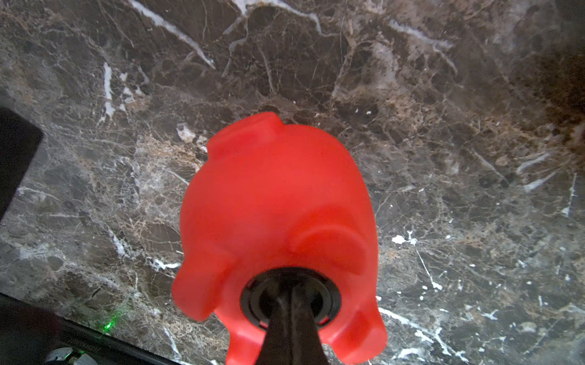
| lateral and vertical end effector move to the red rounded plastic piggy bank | Left: 1 centimeter and up: 5 centimeters. |
